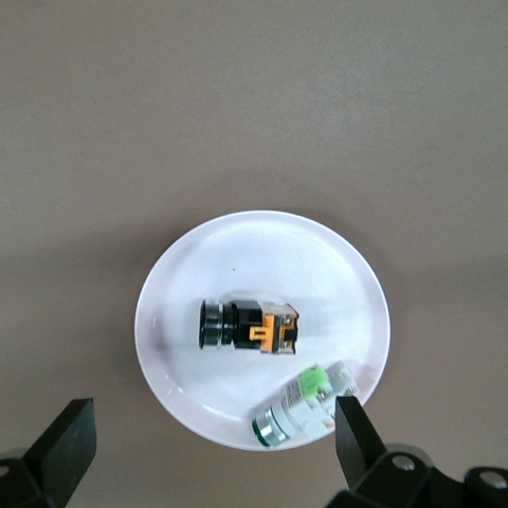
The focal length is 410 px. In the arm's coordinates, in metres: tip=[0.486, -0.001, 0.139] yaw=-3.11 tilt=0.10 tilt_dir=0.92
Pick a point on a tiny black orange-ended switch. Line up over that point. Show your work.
Tiny black orange-ended switch: at (245, 323)
Going straight down, the gripper lands at: (235, 307)
Gap right in the image ≈ 0.008 m
Gap up in the image ≈ -0.006 m
Image right, in the arm's axes = (cos(yaw), sin(yaw)) = (cos(-3.11), sin(-3.11)) = (-1.000, -0.032)
Image up, in the arm's axes = (-sin(yaw), cos(yaw)) = (0.032, -1.000)
Move = gap right × image right + gap up × image up = 0.008 × (-1.000, -0.032) + (-0.006) × (0.032, -1.000) = (-0.008, 0.006) m
New position = tip + move = (0.486, -0.001) + (-0.008, 0.006) = (0.478, 0.005) m
Length of the move = √((-0.008)² + 0.006²) = 0.010 m
Already lined up (within 0.02 m)? 0.010 < 0.02, so yes
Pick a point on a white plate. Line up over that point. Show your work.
White plate: at (268, 256)
Going straight down, the gripper lands at: (235, 307)
Gap right in the image ≈ 0.023 m
Gap up in the image ≈ 0.031 m
Image right, in the arm's axes = (cos(yaw), sin(yaw)) = (cos(-3.11), sin(-3.11)) = (-1.000, -0.032)
Image up, in the arm's axes = (-sin(yaw), cos(yaw)) = (0.032, -1.000)
Move = gap right × image right + gap up × image up = 0.023 × (-1.000, -0.032) + 0.031 × (0.032, -1.000) = (-0.022, -0.032) m
New position = tip + move = (0.486, -0.001) + (-0.022, -0.032) = (0.464, -0.033) m
Length of the move = √((-0.022)² + (-0.032)²) = 0.039 m
Already lined up (within 0.02 m)? 0.039 ≥ 0.02, so no
